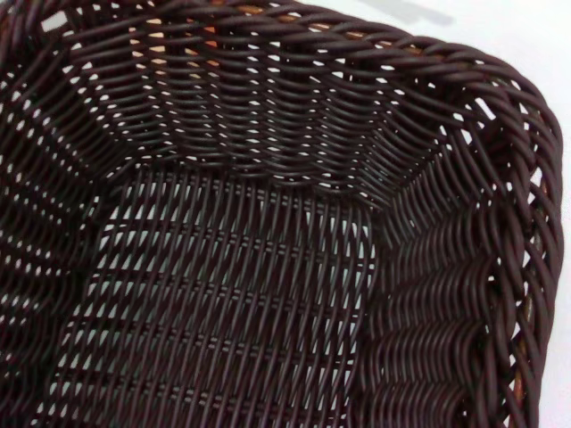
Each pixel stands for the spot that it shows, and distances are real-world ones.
Operator: Between point (111, 302) and point (276, 380), what's the distance?
Robot: Roughly 103 mm
Operator: Camera distance of point (305, 119)?
Robot: Roughly 279 mm
Operator: Between point (265, 397) and point (277, 276), how far is it?
Robot: Roughly 67 mm
Operator: How far away from the viewer does point (111, 302) sit?
Robot: Roughly 310 mm
Operator: Find the depth of point (277, 276).
Robot: Roughly 318 mm
Operator: What is the distance between the camera and point (276, 380)?
Robot: Roughly 297 mm
